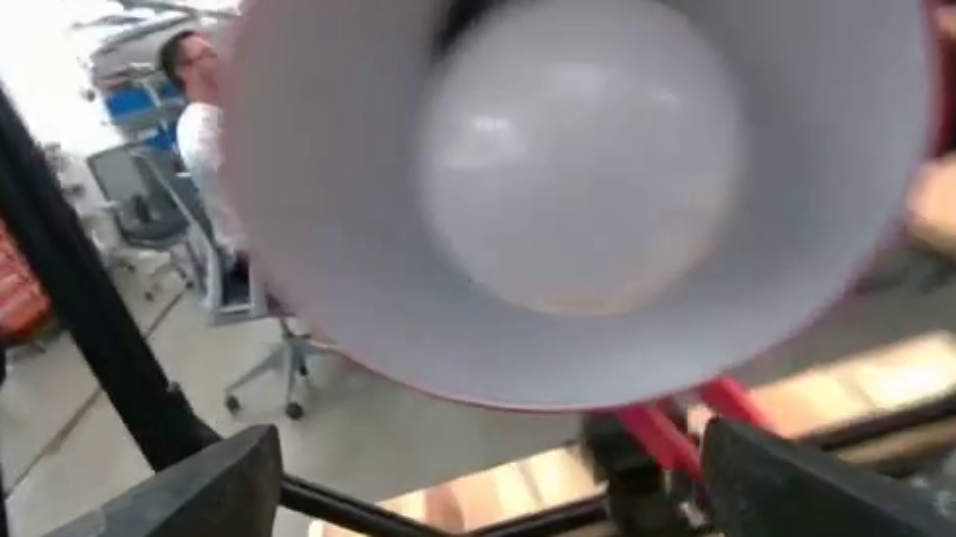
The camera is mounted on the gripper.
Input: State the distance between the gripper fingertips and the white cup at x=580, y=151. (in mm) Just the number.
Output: 75
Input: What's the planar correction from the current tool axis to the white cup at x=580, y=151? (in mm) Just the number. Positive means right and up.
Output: (22, 48)
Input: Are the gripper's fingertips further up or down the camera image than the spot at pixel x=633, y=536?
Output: up
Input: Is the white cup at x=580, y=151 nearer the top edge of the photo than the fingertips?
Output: yes
